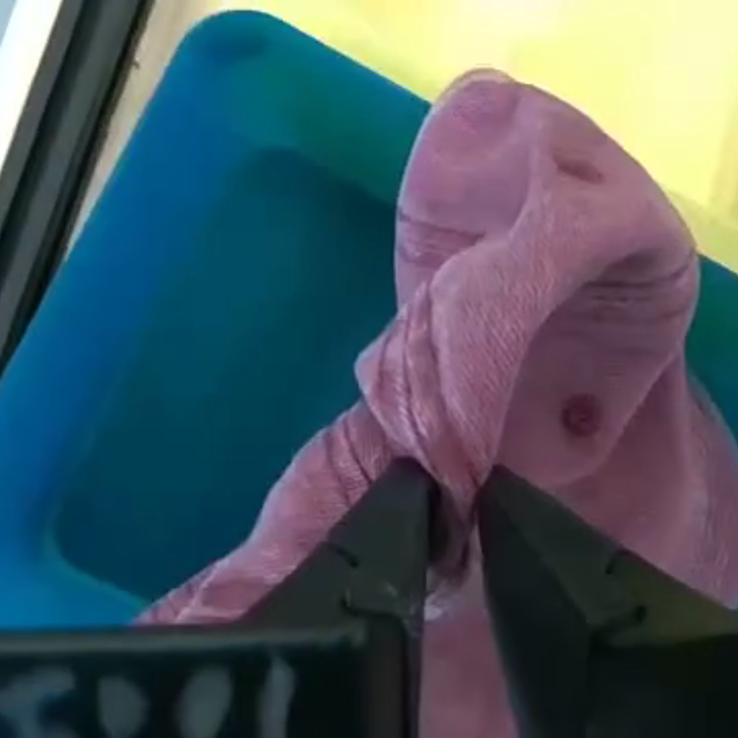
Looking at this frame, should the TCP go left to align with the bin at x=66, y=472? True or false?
true
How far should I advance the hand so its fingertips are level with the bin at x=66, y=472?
~10.0 cm
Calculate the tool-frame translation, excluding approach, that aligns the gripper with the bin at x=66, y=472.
left 12.2 cm and down 5.1 cm
